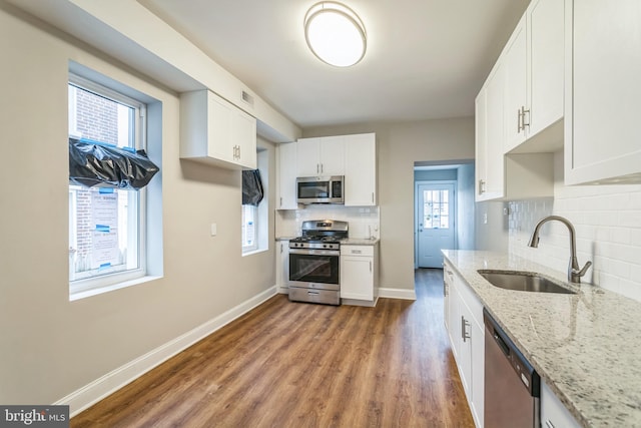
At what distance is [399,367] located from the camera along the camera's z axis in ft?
7.88

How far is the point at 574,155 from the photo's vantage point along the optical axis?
3.61ft

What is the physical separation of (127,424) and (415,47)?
10.8 ft

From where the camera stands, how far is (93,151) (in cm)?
198

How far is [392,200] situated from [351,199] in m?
0.65

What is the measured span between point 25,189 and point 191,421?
1622 mm

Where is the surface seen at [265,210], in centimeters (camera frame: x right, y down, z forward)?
(-81, -4, 438)

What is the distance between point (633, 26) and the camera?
2.70 ft

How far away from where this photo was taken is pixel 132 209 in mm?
2443

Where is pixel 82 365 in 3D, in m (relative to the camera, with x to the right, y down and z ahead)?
(-1.51, 0.96, 1.87)

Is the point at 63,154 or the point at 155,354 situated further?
the point at 155,354

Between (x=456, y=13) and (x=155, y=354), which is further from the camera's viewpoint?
(x=155, y=354)

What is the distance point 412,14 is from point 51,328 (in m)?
3.01

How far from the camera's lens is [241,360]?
2.50 meters

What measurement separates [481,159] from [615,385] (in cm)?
224

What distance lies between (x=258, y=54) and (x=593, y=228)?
265 cm

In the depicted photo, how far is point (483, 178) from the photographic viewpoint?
100 inches

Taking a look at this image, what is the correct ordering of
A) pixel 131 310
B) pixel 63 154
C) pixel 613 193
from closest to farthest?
pixel 613 193
pixel 63 154
pixel 131 310

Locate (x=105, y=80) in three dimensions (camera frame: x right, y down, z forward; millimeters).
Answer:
(-1529, -948, 2094)

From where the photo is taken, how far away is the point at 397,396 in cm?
202

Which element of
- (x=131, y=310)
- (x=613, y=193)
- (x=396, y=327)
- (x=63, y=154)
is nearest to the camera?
(x=613, y=193)

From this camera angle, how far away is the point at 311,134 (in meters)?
4.80

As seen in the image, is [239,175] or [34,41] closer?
[34,41]
